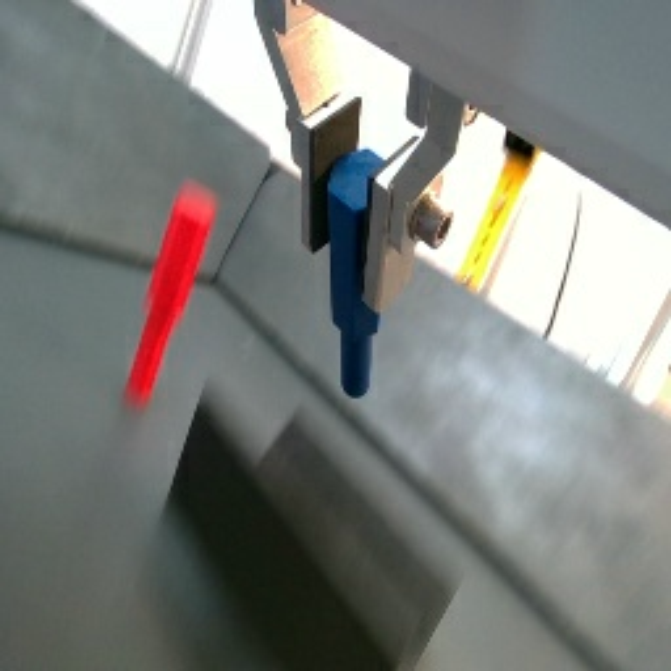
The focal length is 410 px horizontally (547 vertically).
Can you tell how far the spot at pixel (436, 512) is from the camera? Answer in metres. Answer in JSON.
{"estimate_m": 0.357}
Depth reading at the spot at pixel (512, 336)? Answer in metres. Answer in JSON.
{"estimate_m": 0.442}
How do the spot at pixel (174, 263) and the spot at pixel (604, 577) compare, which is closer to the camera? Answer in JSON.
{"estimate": "spot at pixel (174, 263)"}
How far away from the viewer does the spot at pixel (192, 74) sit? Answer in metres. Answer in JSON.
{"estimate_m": 0.913}
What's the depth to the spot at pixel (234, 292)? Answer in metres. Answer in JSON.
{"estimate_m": 0.528}
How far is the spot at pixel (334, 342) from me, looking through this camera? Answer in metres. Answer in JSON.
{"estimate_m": 0.466}
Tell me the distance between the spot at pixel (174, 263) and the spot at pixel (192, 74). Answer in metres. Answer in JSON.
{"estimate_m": 0.818}
